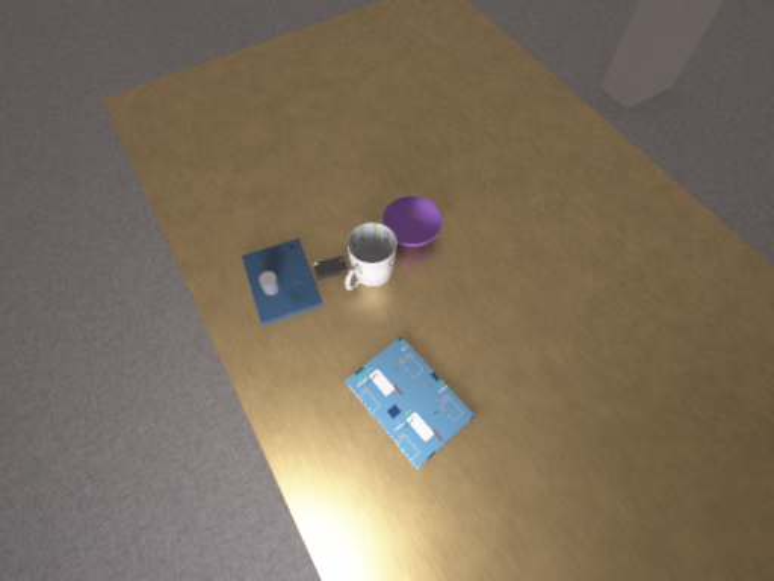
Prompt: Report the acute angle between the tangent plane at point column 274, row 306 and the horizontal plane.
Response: approx. 0 deg

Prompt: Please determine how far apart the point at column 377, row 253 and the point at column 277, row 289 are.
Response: approx. 225 mm

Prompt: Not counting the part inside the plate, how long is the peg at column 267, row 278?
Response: approx. 38 mm

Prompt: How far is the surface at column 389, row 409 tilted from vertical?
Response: approx. 90 deg

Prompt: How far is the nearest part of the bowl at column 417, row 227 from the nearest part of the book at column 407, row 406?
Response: approx. 199 mm

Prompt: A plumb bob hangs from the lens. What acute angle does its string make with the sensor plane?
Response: approx. 61 deg

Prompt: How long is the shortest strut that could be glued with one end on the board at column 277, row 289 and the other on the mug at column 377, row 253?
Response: approx. 60 mm

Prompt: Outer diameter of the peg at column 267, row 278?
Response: approx. 34 mm

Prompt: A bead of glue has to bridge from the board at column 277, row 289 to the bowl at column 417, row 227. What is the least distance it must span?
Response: approx. 177 mm

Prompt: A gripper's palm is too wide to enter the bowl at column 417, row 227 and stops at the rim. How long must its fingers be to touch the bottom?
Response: approx. 36 mm

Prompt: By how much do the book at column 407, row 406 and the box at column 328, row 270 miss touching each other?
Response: approx. 187 mm

